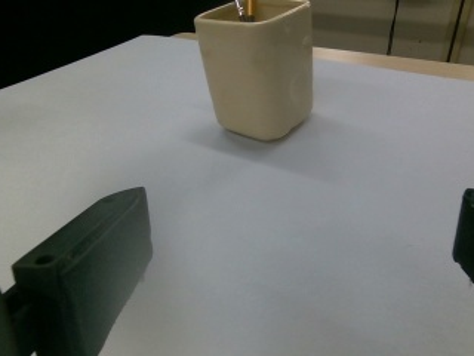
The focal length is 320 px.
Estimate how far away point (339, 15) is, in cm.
145.2
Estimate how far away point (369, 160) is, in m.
0.275
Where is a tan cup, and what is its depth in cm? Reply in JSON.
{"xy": [255, 54], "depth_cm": 25.0}
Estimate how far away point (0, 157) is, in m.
0.343
